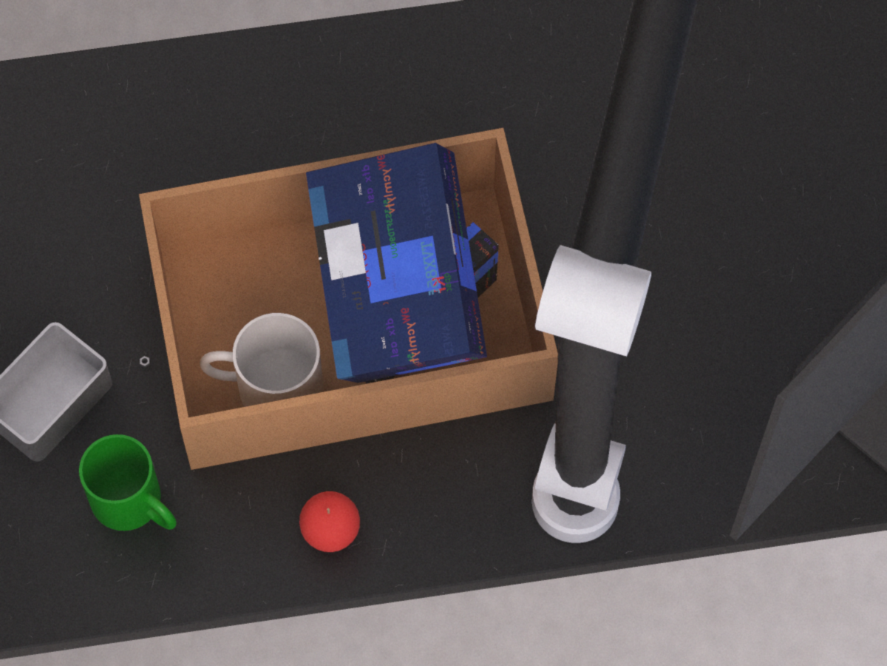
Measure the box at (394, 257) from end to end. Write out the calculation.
Real size ≈ 21.6 cm
Opposite edges: (378, 155), (412, 372)
Size in pixels = √((412 - 378)² + (372 - 155)²) = 220 px
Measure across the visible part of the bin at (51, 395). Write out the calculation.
Real size ≈ 9.0 cm
Opposite edges: (14, 360), (78, 421)
Size in pixels = √((78 - 14)² + (421 - 360)²) = 88 px
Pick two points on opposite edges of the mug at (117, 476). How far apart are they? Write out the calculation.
Real size ≈ 10.2 cm
Opposite edges: (102, 437), (138, 527)
Size in pixels = √((138 - 102)² + (527 - 437)²) = 97 px
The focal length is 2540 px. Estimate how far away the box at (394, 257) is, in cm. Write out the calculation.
Depth = focal length · real size / size in pixels = 2540 · 21.6 / 220 = 249.4 cm
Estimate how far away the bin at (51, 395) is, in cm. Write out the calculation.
Depth = focal length · real size / size in pixels = 2540 · 9.0 / 88 = 259.8 cm
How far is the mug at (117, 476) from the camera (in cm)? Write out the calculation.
Depth = focal length · real size / size in pixels = 2540 · 10.2 / 97 = 267.1 cm
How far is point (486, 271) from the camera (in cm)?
263.4
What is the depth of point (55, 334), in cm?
263.1
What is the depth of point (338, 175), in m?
2.518
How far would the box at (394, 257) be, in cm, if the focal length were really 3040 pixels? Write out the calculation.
Depth = focal length · real size / size in pixels = 3040 · 21.6 / 220 = 298.5 cm
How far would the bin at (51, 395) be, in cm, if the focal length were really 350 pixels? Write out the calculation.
Depth = focal length · real size / size in pixels = 350 · 9.0 / 88 = 35.8 cm
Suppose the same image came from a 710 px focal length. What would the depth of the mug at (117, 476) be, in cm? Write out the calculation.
Depth = focal length · real size / size in pixels = 710 · 10.2 / 97 = 74.7 cm
